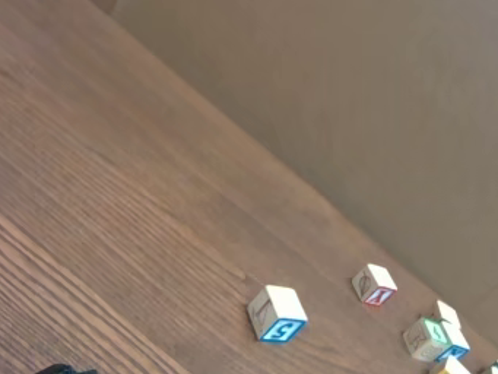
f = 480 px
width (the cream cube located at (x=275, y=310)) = 3.8cm
